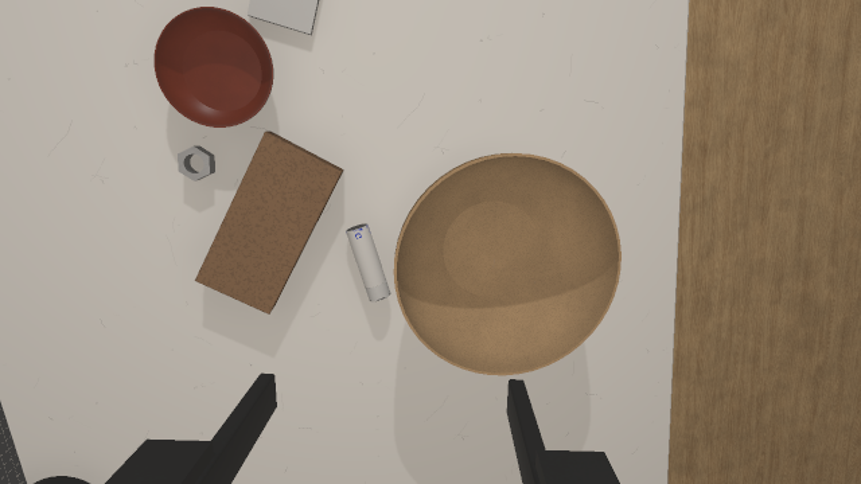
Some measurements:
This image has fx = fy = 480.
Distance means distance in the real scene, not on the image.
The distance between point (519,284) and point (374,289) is 14 centimetres.
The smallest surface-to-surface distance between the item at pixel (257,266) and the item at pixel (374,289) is 3 centimetres.
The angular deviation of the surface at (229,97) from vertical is 90°.
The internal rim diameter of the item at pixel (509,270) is 18 centimetres.
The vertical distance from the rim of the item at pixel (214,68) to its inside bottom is 2 centimetres.
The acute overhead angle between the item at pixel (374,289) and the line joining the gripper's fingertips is 73°.
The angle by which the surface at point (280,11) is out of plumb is 90°.
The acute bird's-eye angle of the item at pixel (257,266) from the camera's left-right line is 61°.
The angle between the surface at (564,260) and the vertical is 49°.
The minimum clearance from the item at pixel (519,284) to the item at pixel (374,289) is 3 centimetres.
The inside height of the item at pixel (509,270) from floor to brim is 7 centimetres.
